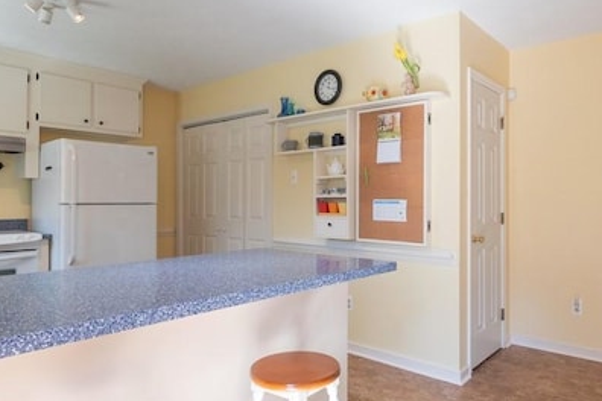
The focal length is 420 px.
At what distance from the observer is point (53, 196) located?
3.46m

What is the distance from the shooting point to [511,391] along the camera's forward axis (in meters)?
2.50

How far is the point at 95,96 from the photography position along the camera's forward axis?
3.98 m

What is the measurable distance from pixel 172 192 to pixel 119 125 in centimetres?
105

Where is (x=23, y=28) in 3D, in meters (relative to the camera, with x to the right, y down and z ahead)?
(-1.94, -1.22, 3.14)

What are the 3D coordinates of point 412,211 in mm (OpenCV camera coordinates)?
(777, 78, 2851)

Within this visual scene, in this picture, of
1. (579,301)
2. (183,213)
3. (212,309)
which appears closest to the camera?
(212,309)

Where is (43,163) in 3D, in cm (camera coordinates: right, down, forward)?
(-211, -31, 368)

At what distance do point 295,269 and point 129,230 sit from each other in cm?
260

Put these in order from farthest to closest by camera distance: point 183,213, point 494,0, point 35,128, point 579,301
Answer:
point 183,213 > point 35,128 > point 579,301 > point 494,0

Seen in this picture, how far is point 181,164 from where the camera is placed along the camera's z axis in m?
4.84

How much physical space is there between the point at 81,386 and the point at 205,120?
3.62 meters

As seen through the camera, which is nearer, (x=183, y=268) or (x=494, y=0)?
(x=183, y=268)

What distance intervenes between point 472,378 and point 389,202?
1.28m

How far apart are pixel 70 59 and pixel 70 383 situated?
343cm

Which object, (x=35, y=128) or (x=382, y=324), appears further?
(x=35, y=128)

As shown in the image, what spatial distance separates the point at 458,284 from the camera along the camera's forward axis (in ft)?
8.76

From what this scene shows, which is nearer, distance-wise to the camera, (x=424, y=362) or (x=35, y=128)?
(x=424, y=362)

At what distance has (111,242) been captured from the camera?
355 cm

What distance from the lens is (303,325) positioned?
1713 mm

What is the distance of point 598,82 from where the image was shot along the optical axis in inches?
115

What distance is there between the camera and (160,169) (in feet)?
15.8

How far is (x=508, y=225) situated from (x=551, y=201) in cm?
37
